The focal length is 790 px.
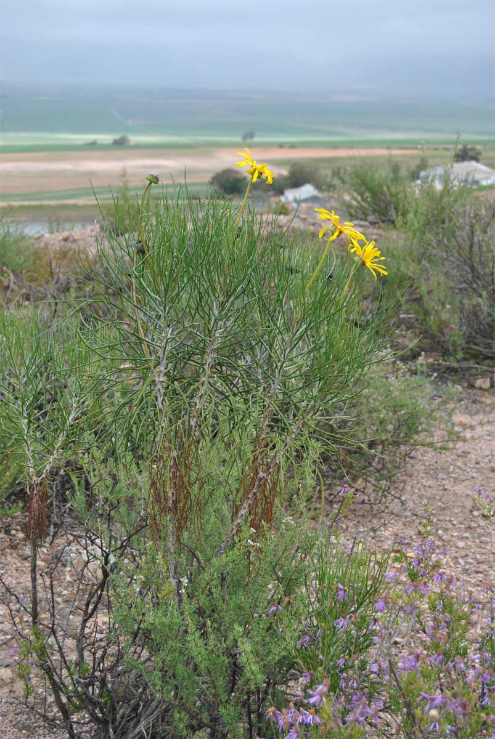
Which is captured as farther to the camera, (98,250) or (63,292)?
(63,292)

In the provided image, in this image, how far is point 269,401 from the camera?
8.13ft

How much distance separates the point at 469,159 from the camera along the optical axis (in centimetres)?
2295

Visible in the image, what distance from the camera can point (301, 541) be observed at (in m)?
2.83

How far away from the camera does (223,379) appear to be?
8.56 feet

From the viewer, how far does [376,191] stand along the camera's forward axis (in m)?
12.4

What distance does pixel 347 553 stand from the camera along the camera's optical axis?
375 centimetres

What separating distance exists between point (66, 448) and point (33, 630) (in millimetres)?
783

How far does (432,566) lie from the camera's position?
2709 mm

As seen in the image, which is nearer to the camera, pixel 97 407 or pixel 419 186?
pixel 97 407

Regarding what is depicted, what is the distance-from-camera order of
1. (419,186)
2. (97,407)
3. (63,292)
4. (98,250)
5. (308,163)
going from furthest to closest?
(308,163) > (419,186) > (63,292) > (97,407) > (98,250)

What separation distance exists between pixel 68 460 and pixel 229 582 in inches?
89.1

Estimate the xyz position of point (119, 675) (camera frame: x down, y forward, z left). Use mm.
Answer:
(1045, 2715, 436)

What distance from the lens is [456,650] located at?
94.3 inches

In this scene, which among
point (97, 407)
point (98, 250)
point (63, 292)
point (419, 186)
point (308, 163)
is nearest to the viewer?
point (98, 250)

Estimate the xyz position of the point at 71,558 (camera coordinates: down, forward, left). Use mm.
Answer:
(945, 3975, 881)

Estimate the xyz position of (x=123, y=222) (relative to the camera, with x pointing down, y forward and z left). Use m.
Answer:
(-0.50, 2.73, 0.43)

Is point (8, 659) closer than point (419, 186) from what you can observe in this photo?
Yes

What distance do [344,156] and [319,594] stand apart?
78.3 meters

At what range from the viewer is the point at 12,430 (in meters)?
3.30

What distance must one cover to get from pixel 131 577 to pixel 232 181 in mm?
24351

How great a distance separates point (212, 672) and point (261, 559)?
1.42 ft

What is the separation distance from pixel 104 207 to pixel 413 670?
4.64m
